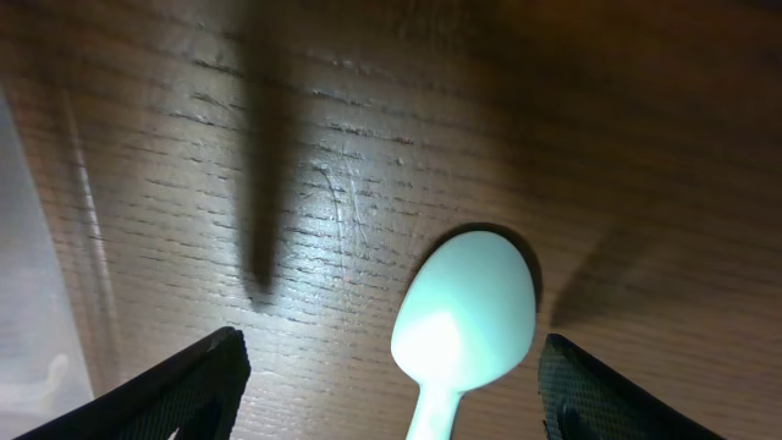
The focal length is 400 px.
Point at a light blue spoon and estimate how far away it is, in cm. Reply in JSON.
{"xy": [466, 319], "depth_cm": 8.8}
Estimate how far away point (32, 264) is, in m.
0.10
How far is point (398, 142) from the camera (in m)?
0.07
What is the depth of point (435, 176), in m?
0.08
